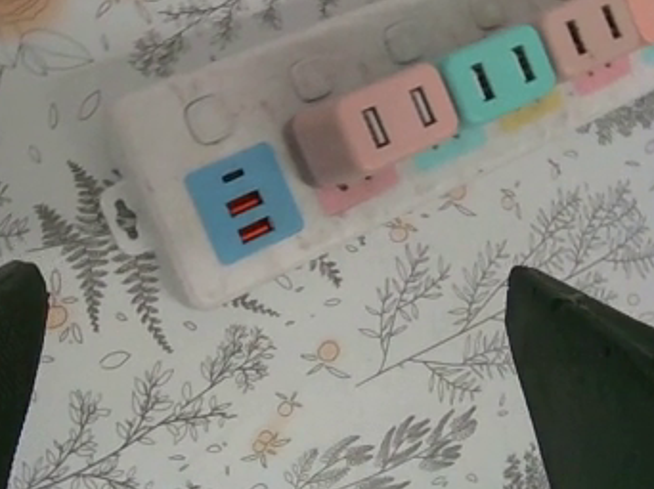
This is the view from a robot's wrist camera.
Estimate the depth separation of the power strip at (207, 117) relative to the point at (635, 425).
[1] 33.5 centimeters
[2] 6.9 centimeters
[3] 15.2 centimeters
3
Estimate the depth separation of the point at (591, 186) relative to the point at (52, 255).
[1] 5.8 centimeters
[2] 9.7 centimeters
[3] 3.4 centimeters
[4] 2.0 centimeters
2
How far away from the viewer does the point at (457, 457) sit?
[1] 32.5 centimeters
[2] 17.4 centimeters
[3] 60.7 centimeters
1
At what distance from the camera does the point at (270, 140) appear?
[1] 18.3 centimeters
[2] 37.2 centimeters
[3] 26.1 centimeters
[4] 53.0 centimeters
3
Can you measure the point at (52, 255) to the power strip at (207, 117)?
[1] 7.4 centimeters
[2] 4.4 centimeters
1
